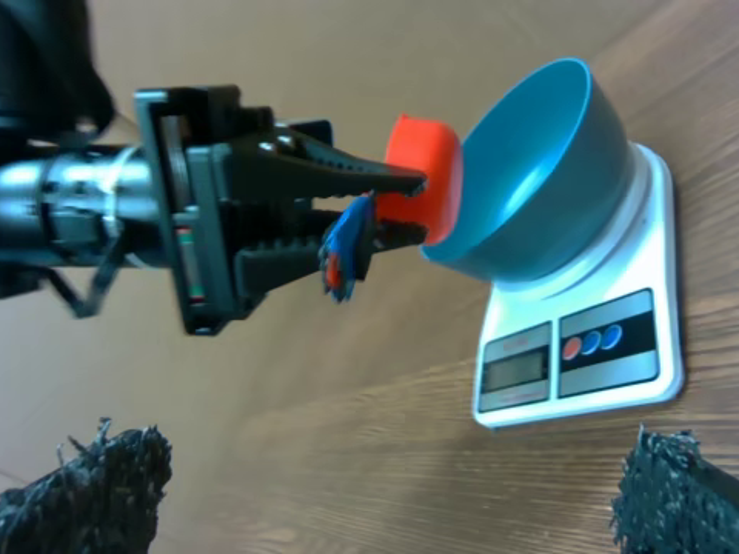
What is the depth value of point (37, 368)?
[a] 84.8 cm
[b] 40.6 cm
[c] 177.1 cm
[a] 84.8 cm
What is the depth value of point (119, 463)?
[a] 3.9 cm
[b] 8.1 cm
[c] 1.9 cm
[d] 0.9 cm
[b] 8.1 cm
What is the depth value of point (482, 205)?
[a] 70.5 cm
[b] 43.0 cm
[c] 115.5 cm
[b] 43.0 cm
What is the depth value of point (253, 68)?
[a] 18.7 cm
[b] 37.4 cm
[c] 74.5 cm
[c] 74.5 cm
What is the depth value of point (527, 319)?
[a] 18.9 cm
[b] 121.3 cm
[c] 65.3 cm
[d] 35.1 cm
[d] 35.1 cm
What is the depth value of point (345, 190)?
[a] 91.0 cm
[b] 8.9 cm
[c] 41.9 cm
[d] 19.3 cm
[d] 19.3 cm
